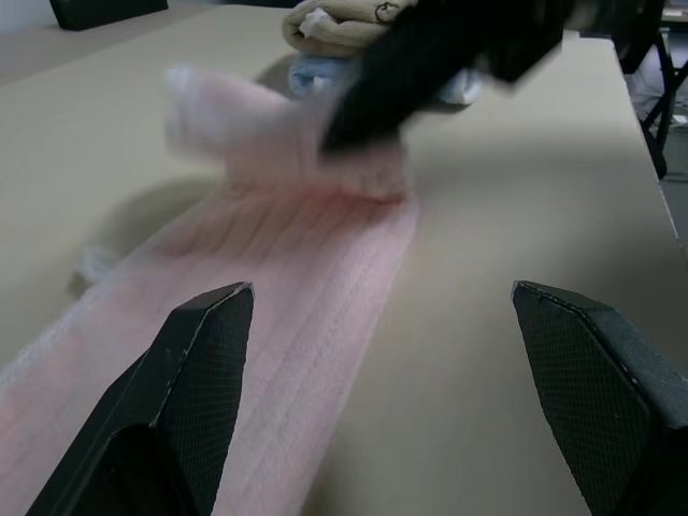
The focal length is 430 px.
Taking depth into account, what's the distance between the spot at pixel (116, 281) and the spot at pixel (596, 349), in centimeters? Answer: 19.4
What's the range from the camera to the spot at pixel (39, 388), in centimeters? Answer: 15.2
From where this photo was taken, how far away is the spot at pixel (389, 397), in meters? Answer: 0.152
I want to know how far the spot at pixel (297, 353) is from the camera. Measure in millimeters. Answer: 166
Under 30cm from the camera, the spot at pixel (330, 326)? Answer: yes
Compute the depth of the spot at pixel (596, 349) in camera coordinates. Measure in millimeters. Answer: 68
